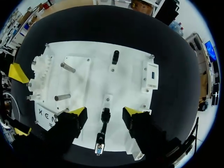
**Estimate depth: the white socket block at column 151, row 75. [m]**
0.119 m

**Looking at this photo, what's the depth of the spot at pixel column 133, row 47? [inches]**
6.0 in

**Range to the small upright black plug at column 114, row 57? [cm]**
10.4 cm

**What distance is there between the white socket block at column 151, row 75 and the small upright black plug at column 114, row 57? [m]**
0.075 m

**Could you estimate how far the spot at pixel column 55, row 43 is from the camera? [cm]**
14.4 cm

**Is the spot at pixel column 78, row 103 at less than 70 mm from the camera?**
no

